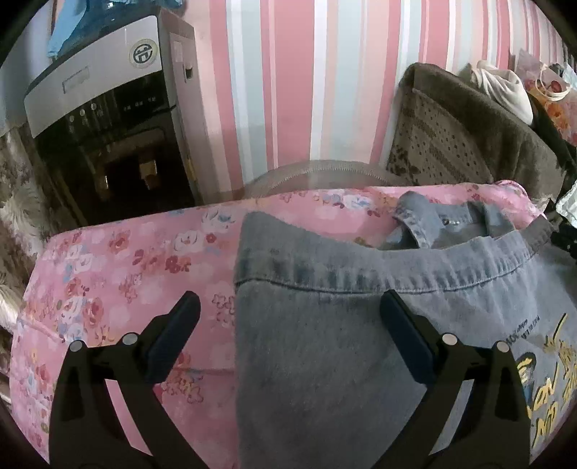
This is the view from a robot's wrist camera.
Question: Does the point at column 302, row 100 appear closer to the camera than the point at column 366, row 213 in this picture? Return a boolean.
Answer: false

Question: Which one is more in the foreground, the point at column 328, row 120 or the point at column 146, row 316?
Answer: Looks like the point at column 146, row 316.

Question: Where along the depth axis is the point at column 419, row 288, counting from the camera?
Answer: 5.1in.

